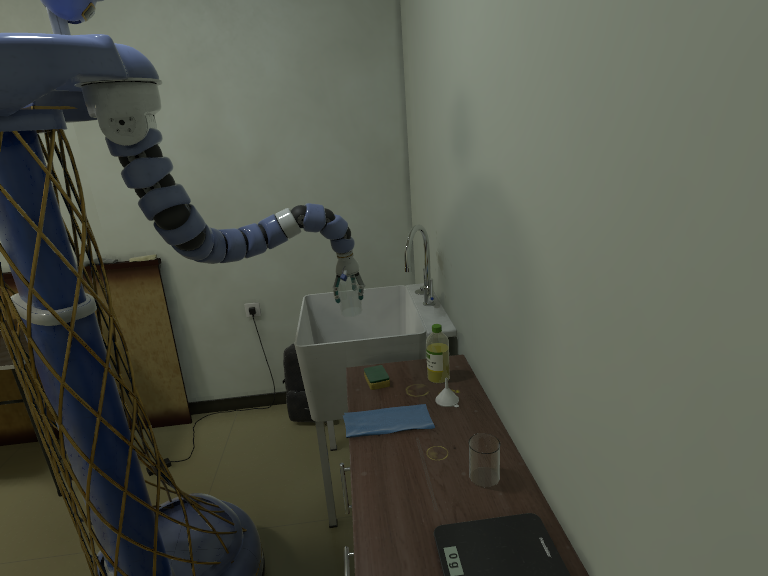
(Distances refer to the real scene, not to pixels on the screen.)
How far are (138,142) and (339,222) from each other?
2.106 feet

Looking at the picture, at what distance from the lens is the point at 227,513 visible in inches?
69.97

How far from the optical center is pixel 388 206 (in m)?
2.574

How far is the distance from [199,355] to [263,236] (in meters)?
1.526

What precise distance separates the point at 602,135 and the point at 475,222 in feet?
2.259

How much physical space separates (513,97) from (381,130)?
61.36 inches

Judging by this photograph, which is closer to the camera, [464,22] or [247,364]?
[464,22]

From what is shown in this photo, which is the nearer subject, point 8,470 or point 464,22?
point 464,22

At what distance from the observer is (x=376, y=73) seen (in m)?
2.352

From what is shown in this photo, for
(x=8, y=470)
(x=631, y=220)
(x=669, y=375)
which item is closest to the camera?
(x=669, y=375)

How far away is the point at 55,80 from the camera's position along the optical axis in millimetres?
937

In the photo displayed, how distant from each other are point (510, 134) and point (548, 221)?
25.6cm

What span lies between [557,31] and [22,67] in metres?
0.992

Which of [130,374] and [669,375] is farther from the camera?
[130,374]

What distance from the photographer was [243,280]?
8.623 ft

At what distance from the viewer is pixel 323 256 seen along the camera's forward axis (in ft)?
8.625

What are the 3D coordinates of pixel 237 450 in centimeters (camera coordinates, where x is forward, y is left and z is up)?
(250.3, 78.6, -87.2)

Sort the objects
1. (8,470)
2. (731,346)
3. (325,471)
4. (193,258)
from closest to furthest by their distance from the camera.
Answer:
1. (731,346)
2. (193,258)
3. (325,471)
4. (8,470)

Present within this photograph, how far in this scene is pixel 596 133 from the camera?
675 millimetres

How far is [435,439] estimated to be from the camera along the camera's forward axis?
1225 mm

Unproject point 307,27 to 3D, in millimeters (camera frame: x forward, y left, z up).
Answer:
(2256, 370, 1260)

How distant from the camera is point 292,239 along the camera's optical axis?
8.467 feet

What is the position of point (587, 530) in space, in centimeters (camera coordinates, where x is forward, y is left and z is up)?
(83.2, -36.3, -43.3)
